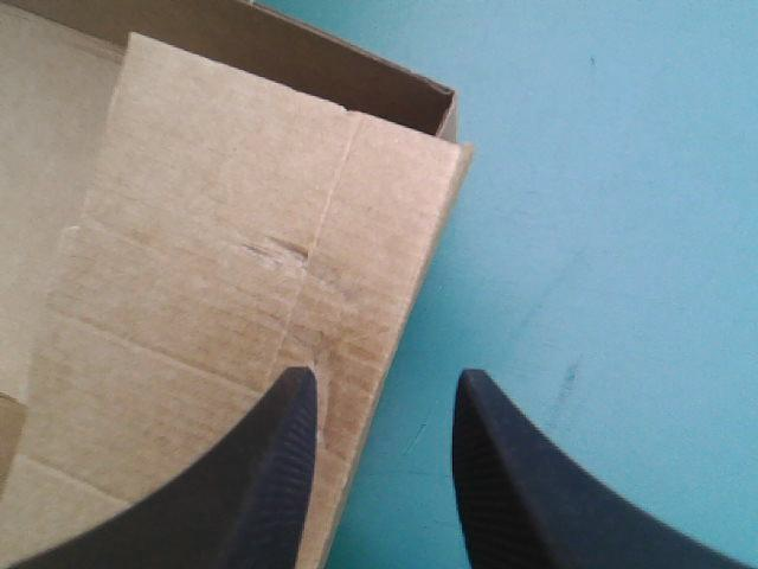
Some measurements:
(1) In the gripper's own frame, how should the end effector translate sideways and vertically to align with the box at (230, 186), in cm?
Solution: Left 4.0 centimetres, then up 3.6 centimetres.
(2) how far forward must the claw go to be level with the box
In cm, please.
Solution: Approximately 4.7 centimetres.
